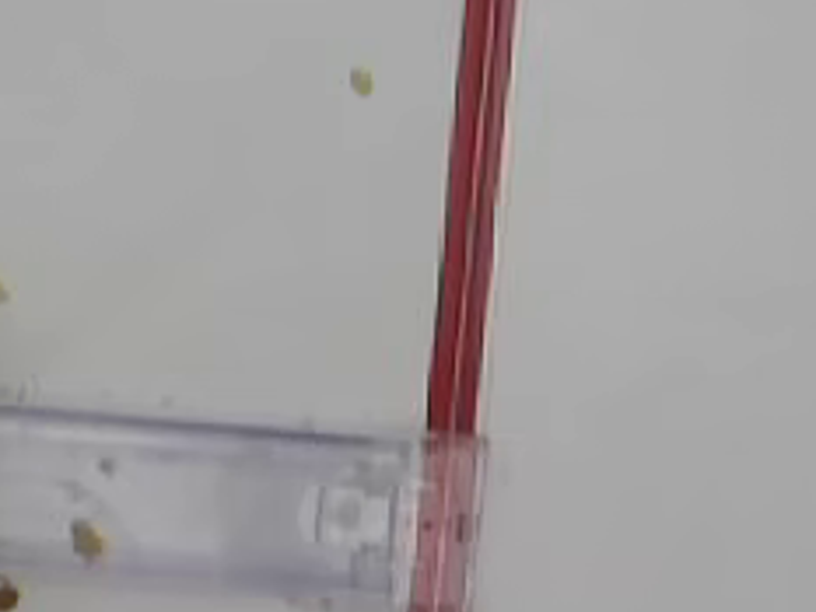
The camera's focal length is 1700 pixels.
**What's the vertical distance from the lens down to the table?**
Approximately 33.9 cm

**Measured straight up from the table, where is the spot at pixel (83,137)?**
Approximately 0.0 cm

